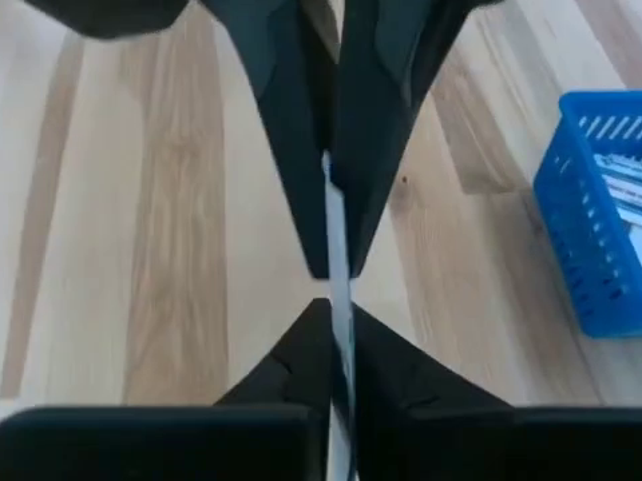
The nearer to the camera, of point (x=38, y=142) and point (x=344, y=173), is point (x=344, y=173).
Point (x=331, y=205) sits 3.2 in from the camera.
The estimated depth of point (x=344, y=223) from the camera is 3.3 in.
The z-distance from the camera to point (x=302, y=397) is 2.4 in.
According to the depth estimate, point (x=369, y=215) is 3.4 in from the camera.
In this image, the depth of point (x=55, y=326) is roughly 7.4 in.
